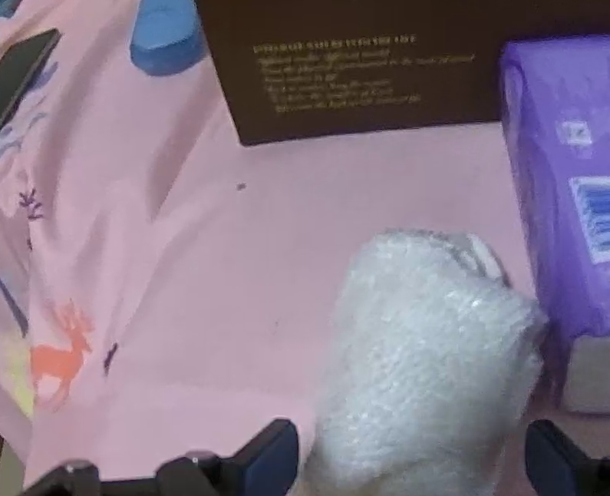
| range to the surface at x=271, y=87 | 28.3 centimetres |
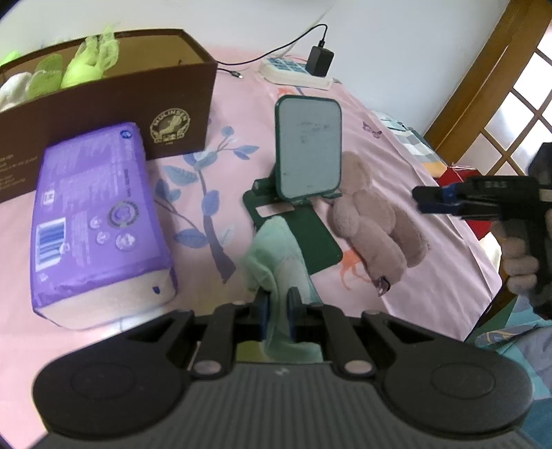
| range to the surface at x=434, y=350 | 6.2 centimetres |
